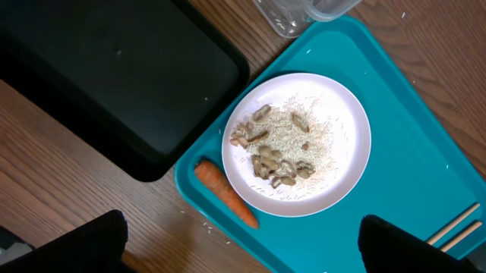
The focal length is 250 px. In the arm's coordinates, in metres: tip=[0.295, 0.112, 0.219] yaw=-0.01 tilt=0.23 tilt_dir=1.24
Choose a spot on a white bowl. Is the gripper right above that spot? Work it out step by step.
White bowl: at (307, 87)
Where the gripper would land: (230, 124)
Gap right in the picture ≈ 0.094 m
Gap up in the picture ≈ 0.044 m
Picture right, in the arm's axes = (cos(yaw), sin(yaw)) = (cos(-0.01), sin(-0.01)) = (1.000, -0.010)
Picture up, in the arm's axes = (-sin(yaw), cos(yaw)) = (0.010, 1.000)
Move = gap right × picture right + gap up × picture up = 0.094 × (1.000, -0.010) + 0.044 × (0.010, 1.000) = (0.094, 0.043) m
Target = tip + move = (0.295, 0.112) + (0.094, 0.043) = (0.389, 0.155) m
Distance to move = √(0.094² + 0.043²) = 0.103 m
Lined up (within 0.02 m)? 0.103 ≥ 0.02, so no
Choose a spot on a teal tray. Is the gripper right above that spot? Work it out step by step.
Teal tray: at (421, 184)
Where the gripper would land: (230, 124)
Gap right in the picture ≈ 0.272 m
Gap up in the picture ≈ -0.091 m
Picture right, in the arm's axes = (cos(yaw), sin(yaw)) = (cos(-0.01), sin(-0.01)) = (1.000, -0.010)
Picture up, in the arm's axes = (-sin(yaw), cos(yaw)) = (0.010, 1.000)
Move = gap right × picture right + gap up × picture up = 0.272 × (1.000, -0.010) + (-0.091) × (0.010, 1.000) = (0.271, -0.094) m
Target = tip + move = (0.295, 0.112) + (0.271, -0.094) = (0.566, 0.018) m
Distance to move = √(0.271² + (-0.094)²) = 0.287 m
Lined up (within 0.02 m)? 0.287 ≥ 0.02, so no
